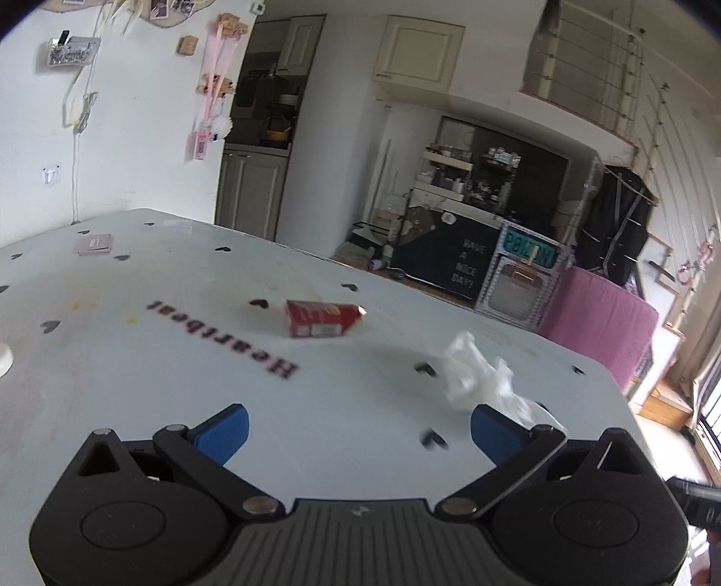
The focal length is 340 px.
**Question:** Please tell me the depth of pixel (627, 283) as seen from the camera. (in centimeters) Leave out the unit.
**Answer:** 158.9

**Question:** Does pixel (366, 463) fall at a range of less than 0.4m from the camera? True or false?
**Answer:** true

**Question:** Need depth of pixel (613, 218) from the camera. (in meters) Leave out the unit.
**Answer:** 1.474

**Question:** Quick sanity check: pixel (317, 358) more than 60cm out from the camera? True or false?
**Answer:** false

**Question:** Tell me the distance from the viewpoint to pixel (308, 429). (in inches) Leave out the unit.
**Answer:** 10.8

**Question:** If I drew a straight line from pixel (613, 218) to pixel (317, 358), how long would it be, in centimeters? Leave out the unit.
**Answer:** 198.8

